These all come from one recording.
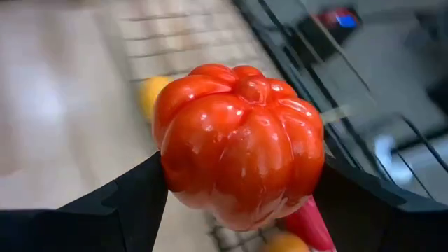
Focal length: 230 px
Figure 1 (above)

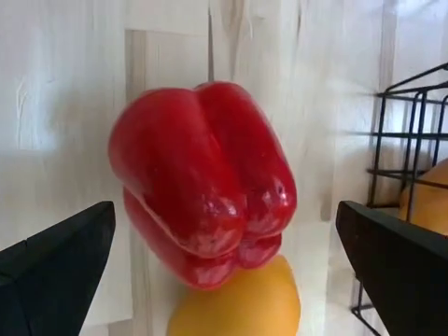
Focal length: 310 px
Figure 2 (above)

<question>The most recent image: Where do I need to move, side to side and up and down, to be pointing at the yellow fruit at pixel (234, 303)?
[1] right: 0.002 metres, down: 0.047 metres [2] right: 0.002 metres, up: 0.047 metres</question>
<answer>[1]</answer>
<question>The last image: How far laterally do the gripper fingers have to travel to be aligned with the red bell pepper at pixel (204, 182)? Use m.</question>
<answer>Left: 0.011 metres</answer>
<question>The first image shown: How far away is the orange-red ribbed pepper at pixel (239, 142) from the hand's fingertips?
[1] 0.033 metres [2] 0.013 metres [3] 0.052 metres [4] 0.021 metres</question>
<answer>[1]</answer>
